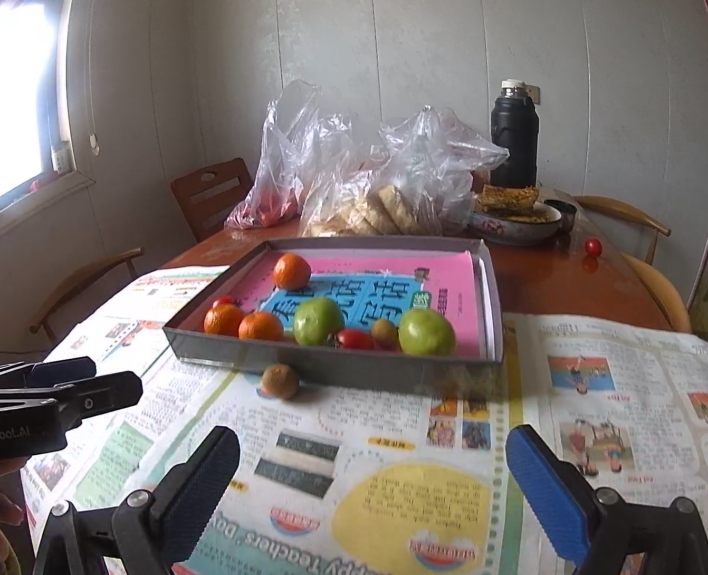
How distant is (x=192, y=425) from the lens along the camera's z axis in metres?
0.215

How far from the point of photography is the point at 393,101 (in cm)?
107.0

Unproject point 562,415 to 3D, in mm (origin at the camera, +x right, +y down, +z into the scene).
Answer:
(152, 89, 186)

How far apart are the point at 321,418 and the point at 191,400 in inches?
4.72

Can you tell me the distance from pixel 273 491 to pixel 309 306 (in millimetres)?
145

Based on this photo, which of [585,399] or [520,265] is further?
[520,265]

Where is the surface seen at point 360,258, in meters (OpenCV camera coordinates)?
(0.008, -0.039, 0.430)

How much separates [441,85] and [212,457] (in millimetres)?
1263

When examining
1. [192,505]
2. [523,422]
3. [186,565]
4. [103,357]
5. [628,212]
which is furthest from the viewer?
[628,212]

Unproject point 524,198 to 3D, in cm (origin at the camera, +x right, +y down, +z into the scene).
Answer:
(27.7, -15.6, 47.0)

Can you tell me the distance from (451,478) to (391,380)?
0.083 m

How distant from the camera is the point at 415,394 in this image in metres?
0.226

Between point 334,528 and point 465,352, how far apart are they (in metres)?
0.167

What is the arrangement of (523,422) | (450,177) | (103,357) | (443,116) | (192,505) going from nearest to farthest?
(192,505), (523,422), (103,357), (450,177), (443,116)

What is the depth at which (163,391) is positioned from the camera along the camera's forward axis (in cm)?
25.4

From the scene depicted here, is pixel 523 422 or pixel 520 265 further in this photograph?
pixel 520 265

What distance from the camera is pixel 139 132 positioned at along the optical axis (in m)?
0.996

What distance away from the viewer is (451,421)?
0.200m

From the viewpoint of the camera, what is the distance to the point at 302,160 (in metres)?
0.563

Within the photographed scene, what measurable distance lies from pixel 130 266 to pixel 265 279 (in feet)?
2.856

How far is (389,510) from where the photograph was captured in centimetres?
14.8

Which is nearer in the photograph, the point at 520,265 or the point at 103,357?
the point at 103,357

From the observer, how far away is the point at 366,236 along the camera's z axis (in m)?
0.424
